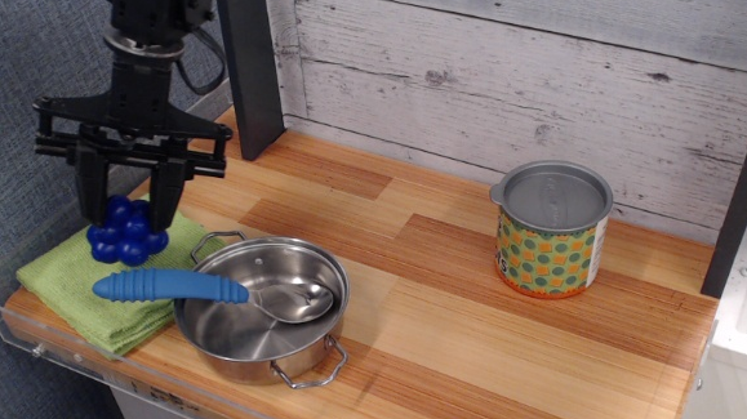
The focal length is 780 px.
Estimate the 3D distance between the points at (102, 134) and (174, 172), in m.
0.05
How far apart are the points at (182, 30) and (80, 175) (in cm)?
9.7
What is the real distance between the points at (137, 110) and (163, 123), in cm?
1.5
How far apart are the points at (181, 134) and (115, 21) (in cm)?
6.6
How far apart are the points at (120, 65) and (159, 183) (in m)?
0.07
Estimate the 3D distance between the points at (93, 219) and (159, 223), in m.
0.04
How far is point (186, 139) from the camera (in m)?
0.45
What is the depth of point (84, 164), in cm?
42.1
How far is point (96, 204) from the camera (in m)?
0.44
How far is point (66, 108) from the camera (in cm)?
41.2
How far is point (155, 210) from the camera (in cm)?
45.7
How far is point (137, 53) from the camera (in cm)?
38.6
